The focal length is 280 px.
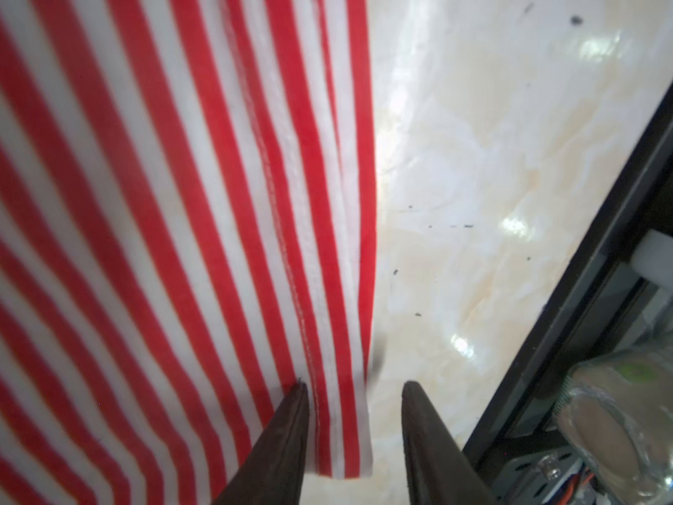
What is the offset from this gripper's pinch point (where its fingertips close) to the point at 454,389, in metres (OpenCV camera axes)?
(0.049, 0.009, 0.030)

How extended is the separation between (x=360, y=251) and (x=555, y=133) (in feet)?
0.22

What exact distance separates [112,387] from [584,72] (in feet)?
0.51

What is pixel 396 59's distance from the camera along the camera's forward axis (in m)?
0.06

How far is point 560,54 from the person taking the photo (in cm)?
7.0

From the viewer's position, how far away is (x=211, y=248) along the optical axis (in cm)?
7.1

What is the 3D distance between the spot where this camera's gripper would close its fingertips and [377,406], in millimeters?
27

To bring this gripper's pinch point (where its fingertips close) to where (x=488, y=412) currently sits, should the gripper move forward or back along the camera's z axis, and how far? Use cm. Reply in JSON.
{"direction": "forward", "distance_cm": 4.7}

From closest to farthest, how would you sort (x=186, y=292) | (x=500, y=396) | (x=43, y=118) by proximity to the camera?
(x=43, y=118)
(x=186, y=292)
(x=500, y=396)

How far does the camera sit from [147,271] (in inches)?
2.76

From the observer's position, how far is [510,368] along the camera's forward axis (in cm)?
13.0

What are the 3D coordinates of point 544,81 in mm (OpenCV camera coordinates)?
(57, -43, 72)

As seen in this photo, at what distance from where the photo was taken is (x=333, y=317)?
0.09 meters

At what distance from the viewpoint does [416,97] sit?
6.7 cm

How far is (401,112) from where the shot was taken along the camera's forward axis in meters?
0.07

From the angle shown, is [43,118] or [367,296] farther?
[367,296]

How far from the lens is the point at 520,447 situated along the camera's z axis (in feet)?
0.52

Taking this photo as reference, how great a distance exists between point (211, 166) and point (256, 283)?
3.0 centimetres

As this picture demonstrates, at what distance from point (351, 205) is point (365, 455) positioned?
0.10 metres

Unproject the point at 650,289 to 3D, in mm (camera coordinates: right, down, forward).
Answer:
(145, 16, 123)

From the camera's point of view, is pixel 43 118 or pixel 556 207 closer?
pixel 43 118

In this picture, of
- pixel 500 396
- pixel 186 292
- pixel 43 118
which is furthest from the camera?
pixel 500 396

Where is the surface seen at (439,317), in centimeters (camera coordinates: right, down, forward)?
(3.8, 2.2, 10.2)

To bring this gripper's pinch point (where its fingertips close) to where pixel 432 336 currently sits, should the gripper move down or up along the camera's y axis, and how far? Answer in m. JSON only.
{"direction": "up", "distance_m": 0.019}

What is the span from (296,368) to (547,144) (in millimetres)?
102
